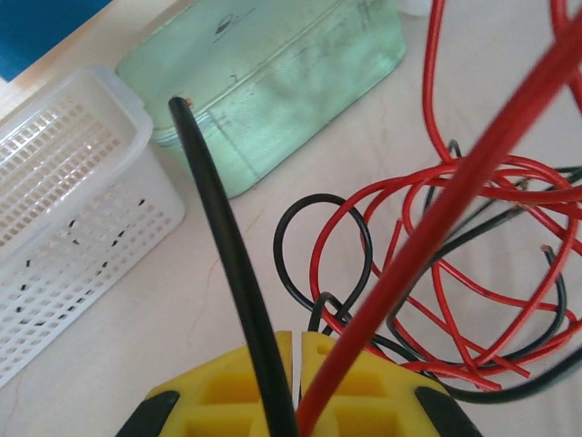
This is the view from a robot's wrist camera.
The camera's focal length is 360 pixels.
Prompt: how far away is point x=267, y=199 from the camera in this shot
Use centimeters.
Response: 32.1cm.

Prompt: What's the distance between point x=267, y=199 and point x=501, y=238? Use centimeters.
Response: 18.4cm.

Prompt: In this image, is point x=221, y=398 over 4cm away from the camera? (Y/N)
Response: Y.

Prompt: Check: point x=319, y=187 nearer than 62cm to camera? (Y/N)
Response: Y.

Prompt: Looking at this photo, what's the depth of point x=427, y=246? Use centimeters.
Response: 4.8cm.

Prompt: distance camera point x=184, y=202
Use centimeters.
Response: 36.3cm.

